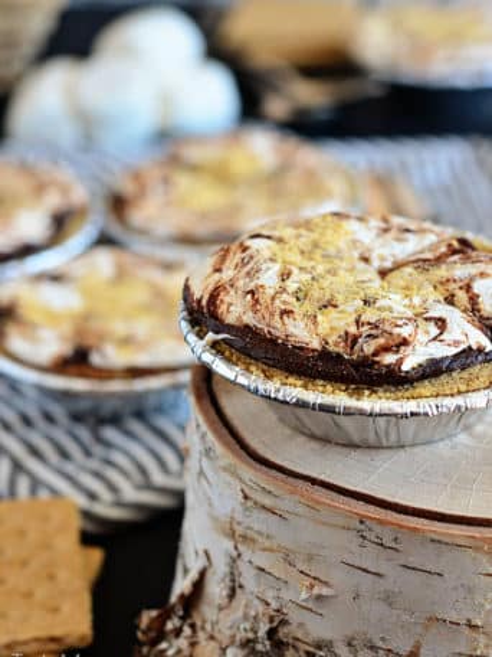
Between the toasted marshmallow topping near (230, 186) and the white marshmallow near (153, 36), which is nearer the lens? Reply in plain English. the toasted marshmallow topping
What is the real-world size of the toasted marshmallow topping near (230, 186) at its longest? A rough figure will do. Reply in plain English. I'd put the toasted marshmallow topping near (230, 186) at 11 centimetres.
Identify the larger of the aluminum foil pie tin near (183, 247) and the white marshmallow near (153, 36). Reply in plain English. The bigger one is the aluminum foil pie tin.
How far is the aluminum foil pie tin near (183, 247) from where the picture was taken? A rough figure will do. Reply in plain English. Approximately 68 centimetres.
